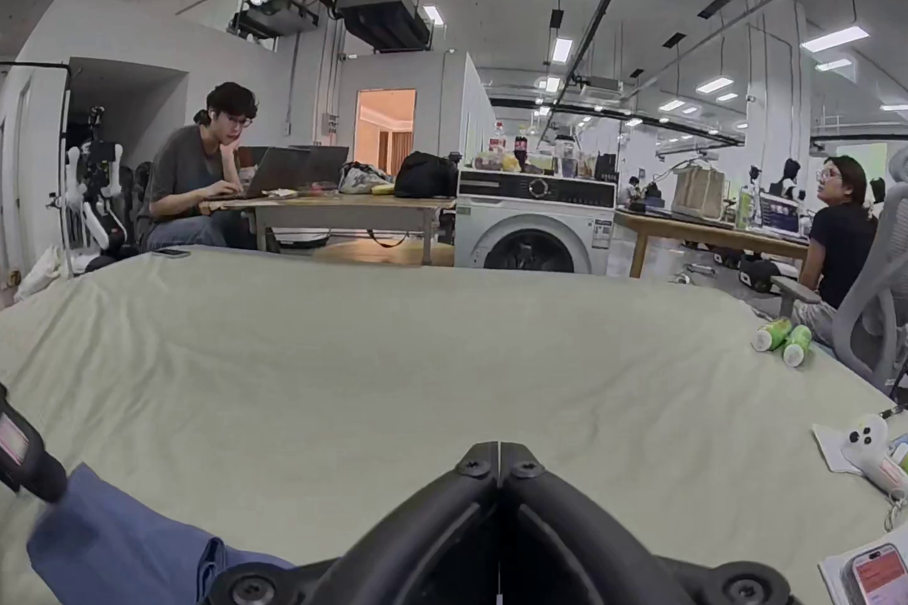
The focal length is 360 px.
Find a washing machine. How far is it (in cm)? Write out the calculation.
Position in the image: (516, 221)
Edges: (456, 217), (612, 229)
Size in the image = √((612 − 456)² + (229 − 217)²) = 156 px
True size ≈ 58.0 cm
Distance from the camera = focal length × true size / size in the image = 360 × 58.0 / 156 = 133.8 cm
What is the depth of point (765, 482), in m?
0.255
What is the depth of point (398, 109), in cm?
584.2
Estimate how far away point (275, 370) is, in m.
0.389
